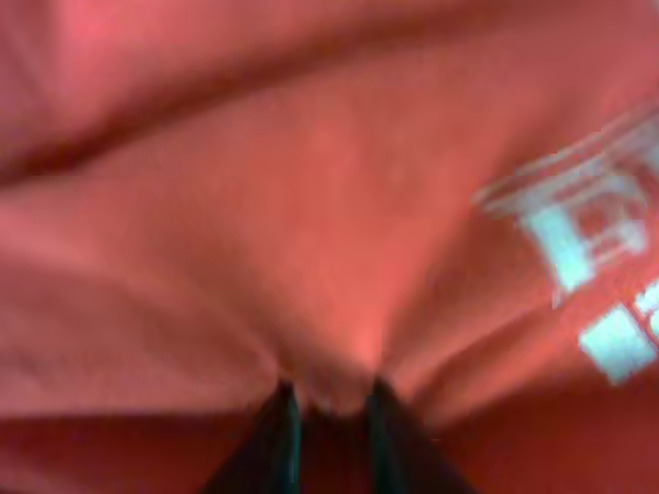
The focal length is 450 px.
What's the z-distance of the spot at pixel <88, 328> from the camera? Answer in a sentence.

That's 9.6 centimetres.

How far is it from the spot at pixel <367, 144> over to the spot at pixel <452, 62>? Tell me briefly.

Roughly 2.1 centimetres in a straight line.

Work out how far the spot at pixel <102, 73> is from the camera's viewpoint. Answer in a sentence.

The spot at pixel <102, 73> sits about 8.7 centimetres away.

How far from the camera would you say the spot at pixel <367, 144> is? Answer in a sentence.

The spot at pixel <367, 144> sits about 8.5 centimetres away.

